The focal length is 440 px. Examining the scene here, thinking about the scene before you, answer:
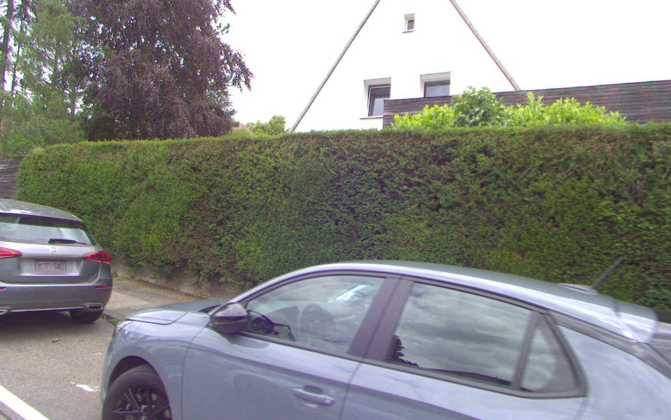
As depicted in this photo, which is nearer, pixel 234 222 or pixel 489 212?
pixel 489 212

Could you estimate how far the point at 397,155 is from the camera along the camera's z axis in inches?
212

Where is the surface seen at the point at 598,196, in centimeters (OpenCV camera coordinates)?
(253, -13, 417)

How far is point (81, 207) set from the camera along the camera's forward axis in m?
9.54

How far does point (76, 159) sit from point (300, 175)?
635 centimetres

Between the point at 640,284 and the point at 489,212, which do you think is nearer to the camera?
the point at 640,284

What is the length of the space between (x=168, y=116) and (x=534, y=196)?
21.1 m

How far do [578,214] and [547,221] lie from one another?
29cm

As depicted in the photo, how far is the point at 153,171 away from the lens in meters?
8.22

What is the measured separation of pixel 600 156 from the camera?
4246 millimetres

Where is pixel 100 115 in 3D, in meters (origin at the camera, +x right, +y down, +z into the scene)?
(-10.97, -4.23, 21.02)

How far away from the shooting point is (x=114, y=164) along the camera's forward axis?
9024 millimetres

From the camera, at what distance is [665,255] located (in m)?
3.85

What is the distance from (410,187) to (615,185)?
2177 millimetres

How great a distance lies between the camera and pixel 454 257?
491 centimetres

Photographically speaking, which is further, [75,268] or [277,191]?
[277,191]

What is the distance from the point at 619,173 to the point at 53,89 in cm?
2401

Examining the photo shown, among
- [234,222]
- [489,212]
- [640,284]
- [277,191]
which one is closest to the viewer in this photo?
[640,284]

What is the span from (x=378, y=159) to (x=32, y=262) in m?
4.09

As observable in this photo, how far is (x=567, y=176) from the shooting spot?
4346 millimetres

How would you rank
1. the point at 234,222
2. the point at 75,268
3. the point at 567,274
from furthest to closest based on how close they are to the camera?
1. the point at 234,222
2. the point at 75,268
3. the point at 567,274

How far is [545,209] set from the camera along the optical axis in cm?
440

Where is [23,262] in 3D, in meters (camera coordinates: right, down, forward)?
(-3.18, 0.51, 4.50)
